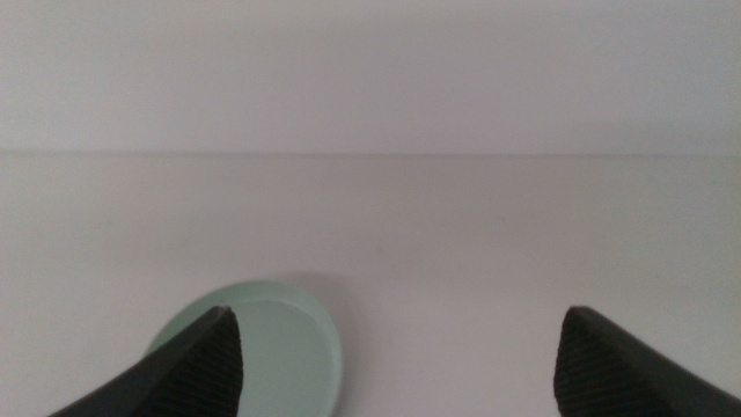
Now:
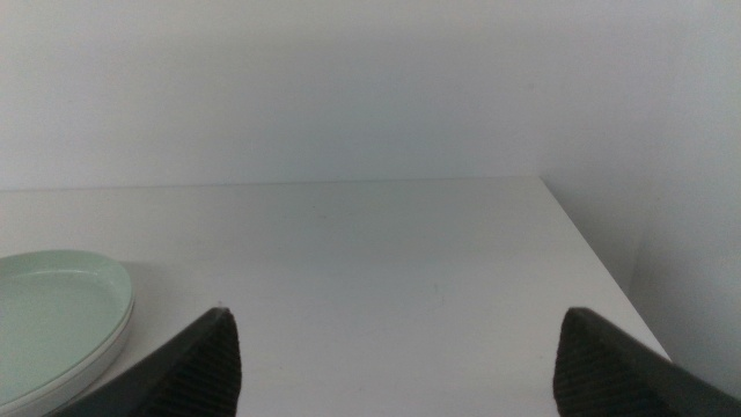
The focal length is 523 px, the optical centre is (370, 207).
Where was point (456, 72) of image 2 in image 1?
[682, 60]
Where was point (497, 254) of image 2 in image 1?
[711, 307]
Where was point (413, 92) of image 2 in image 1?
[622, 82]
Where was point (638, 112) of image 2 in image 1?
out of view
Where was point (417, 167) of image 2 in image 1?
[614, 155]
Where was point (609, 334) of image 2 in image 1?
on the gripper
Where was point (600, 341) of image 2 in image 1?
on the gripper
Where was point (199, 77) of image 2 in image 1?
[376, 76]
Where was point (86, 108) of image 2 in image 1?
[269, 106]
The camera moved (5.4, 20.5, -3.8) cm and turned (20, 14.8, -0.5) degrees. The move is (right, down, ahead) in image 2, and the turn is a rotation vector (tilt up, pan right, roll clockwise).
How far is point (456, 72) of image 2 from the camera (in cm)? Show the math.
Same point in image 1: (682, 60)
Lens distortion: small
Corrected for the turn = (682, 60) rotated by (-20, -14.8, 0.5) degrees = (513, 254)
Disparity in y = 254 − 72 = 182 px
Pixels from centre = 254 − 207 = 47 px
Depth = (focal length × move down − pixels from centre × move ahead) / disparity = (523 × 20.5 − 47 × (-3.8)) / 182 = (10721.5 − (-178.6)) / 182 = 10900.1 / 182 = 59.9 cm
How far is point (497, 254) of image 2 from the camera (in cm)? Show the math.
Same point in image 1: (711, 307)
Lens distortion: small
Corrected for the turn = (711, 307) rotated by (-20, -14.8, 0.5) degrees = (571, 494)
Disparity in y = 494 − 254 = 240 px
Pixels from centre = 494 − 207 = 287 px
Depth = (focal length × move down − pixels from centre × move ahead) / disparity = (523 × 20.5 − 287 × (-3.8)) / 240 = (10721.5 − (-1090.6)) / 240 = 11812.1 / 240 = 49.2 cm
